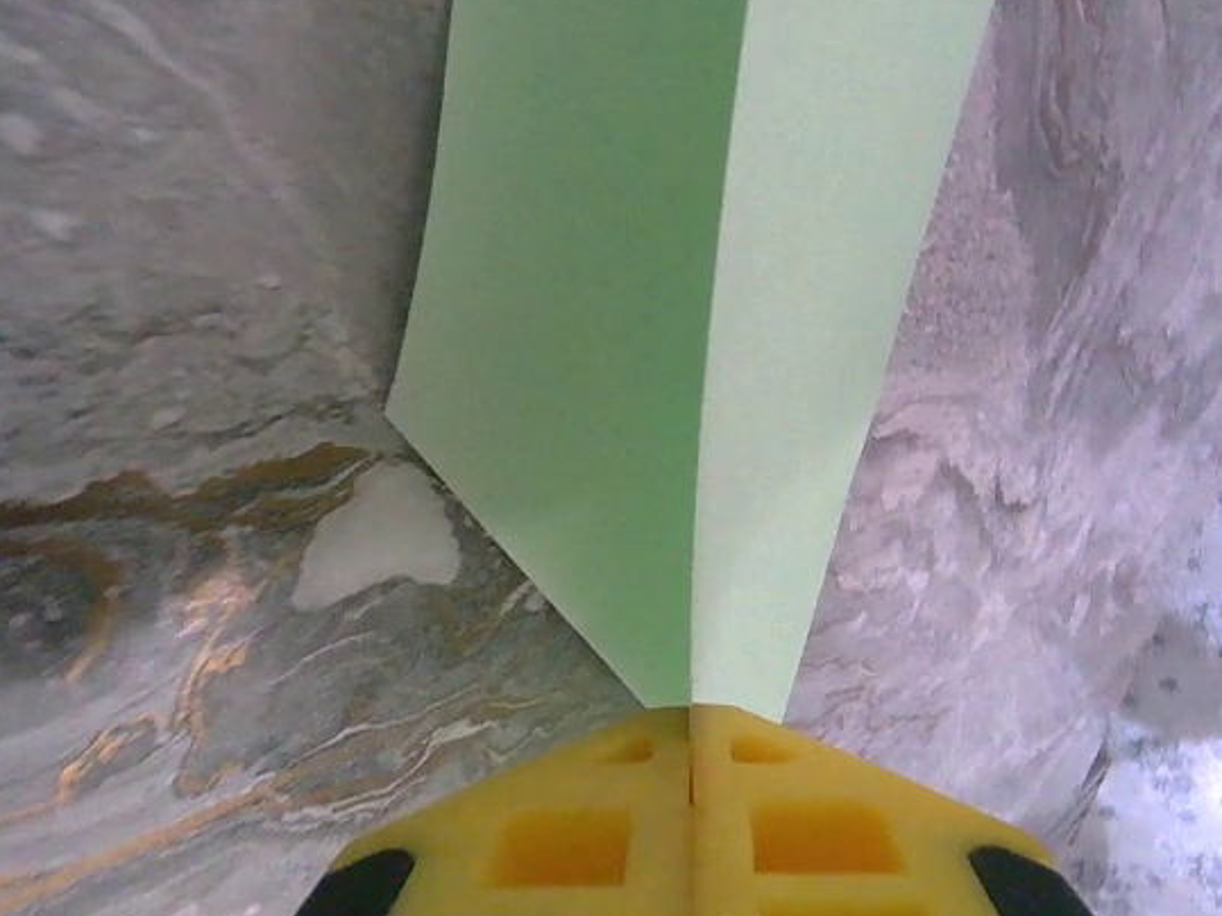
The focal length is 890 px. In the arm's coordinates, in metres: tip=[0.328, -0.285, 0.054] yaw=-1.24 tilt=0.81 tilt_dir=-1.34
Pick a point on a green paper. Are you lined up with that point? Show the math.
Green paper: pixel (710, 75)
Where the gripper would land if lowered straight down: (471, 590)
Error right in the picture ~ 0.012 m
Error up in the picture ~ 0.066 m
Picture right, in the arm's axes = (cos(yaw), sin(yaw)) = (cos(-1.24), sin(-1.24)) = (0.325, -0.946)
Picture up, in the arm's axes = (-sin(yaw), cos(yaw)) = (0.946, 0.325)
Move = error right * picture right + error up * picture up = 0.012 * (0.325, -0.946) + 0.066 * (0.946, 0.325) = (0.066, 0.010) m
New position = tip + move = (0.328, -0.285) + (0.066, 0.010) = (0.394, -0.275) m
Length of the move = sqrt(0.066**2 + 0.010**2) = 0.067 m
Lined up (within 0.02 m)? 0.067 >= 0.02, so no
